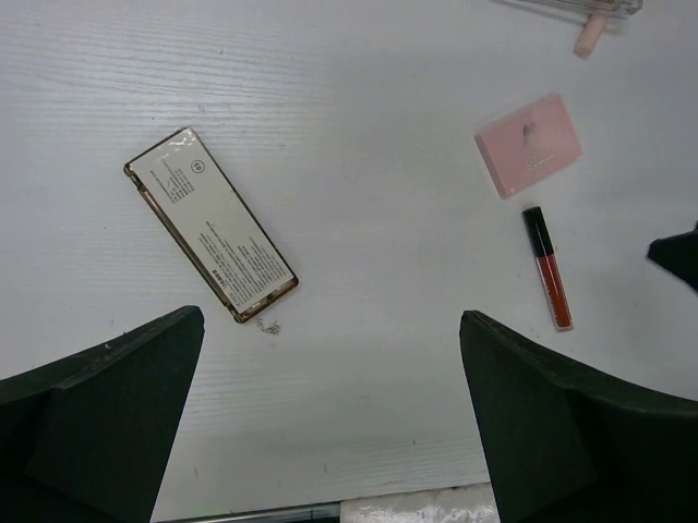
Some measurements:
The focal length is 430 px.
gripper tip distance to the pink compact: 0.248 m
